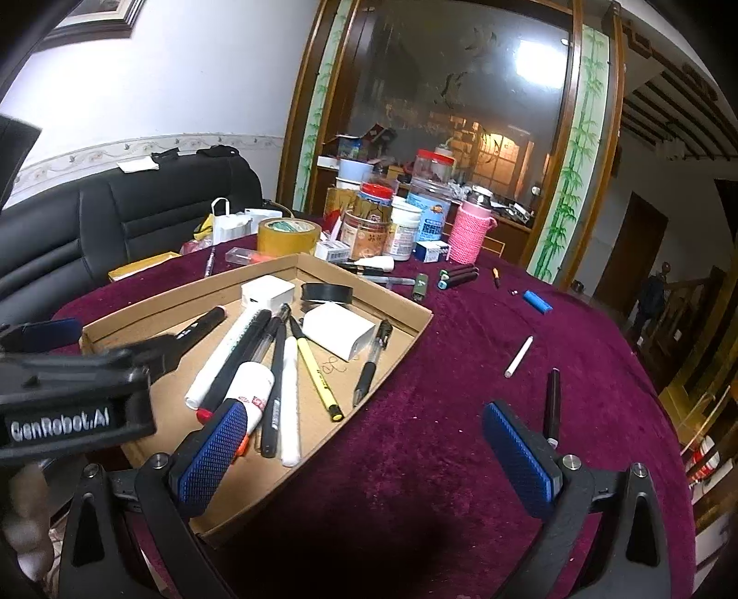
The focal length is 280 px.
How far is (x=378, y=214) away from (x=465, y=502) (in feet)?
1.34

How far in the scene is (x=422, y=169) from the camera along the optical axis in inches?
21.28

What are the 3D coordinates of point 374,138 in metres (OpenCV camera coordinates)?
(0.057, -0.984, 1.326)

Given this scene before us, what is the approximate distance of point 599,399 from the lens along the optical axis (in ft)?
0.96

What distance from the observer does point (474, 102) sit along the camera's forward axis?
1.06 metres

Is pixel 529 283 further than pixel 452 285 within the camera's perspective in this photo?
Yes

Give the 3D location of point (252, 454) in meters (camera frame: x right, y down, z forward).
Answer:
(-0.072, 0.088, 0.158)

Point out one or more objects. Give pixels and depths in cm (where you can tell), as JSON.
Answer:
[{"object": "pink-sleeved bottle", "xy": [470, 230], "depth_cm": 57.3}, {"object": "shallow cardboard tray", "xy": [396, 349]}, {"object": "white stick", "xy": [518, 357], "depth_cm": 33.2}, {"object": "dark pen", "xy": [552, 401], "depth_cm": 25.9}, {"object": "blue lighter", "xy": [537, 302], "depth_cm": 51.2}]

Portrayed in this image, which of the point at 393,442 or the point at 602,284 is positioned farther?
the point at 602,284

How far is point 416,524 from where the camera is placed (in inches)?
5.74

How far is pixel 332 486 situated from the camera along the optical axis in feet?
0.53

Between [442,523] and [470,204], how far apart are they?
59.4cm

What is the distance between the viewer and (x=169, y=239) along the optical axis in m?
0.95

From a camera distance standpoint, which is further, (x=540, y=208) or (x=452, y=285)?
(x=540, y=208)

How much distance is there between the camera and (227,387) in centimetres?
18.3

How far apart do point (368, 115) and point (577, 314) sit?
1.51m

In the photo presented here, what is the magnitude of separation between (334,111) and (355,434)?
167.0cm

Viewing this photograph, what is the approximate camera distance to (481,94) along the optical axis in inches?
40.11
